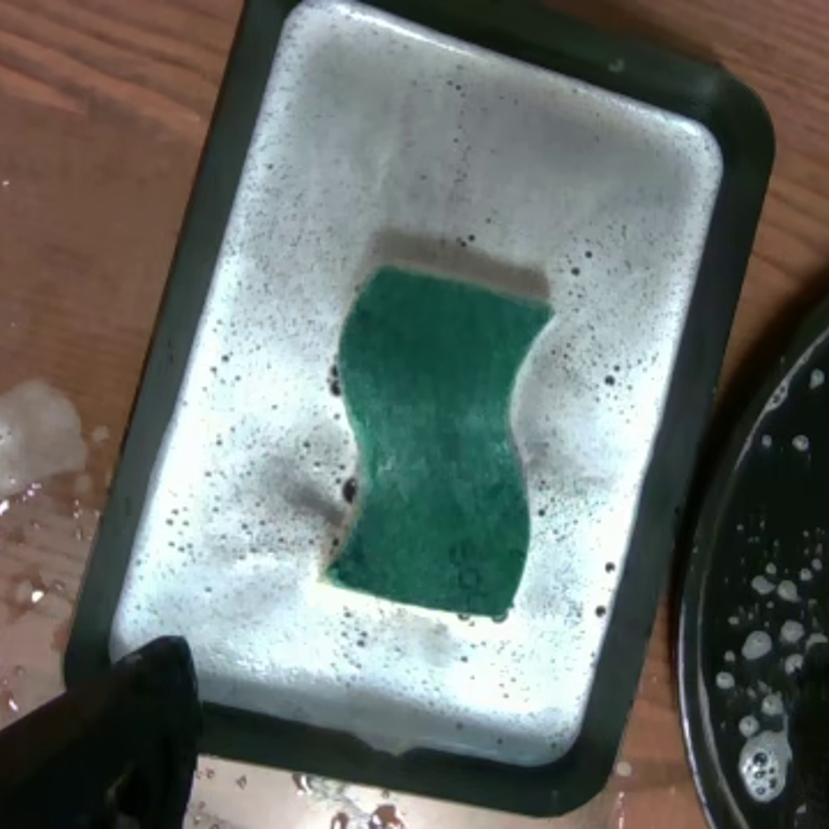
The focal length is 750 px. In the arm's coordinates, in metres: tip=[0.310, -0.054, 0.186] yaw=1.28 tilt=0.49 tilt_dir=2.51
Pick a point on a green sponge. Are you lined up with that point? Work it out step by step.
Green sponge: at (434, 438)
Going straight down, the gripper lands at: (405, 516)
Gap right in the picture ≈ 0.010 m
Gap up in the picture ≈ 0.027 m
Picture right, in the arm's axes = (cos(yaw), sin(yaw)) = (cos(1.28), sin(1.28)) = (0.287, 0.958)
Picture up, in the arm's axes = (-sin(yaw), cos(yaw)) = (-0.958, 0.287)
Move = gap right · picture right + gap up · picture up = 0.010 · (0.287, 0.958) + 0.027 · (-0.958, 0.287) = (-0.023, 0.017) m
Goal = tip + move = (0.310, -0.054) + (-0.023, 0.017) = (0.287, -0.037) m
Distance to move = √((-0.023)² + 0.017²) = 0.029 m
Lined up (within 0.02 m)? 0.029 ≥ 0.02, so no
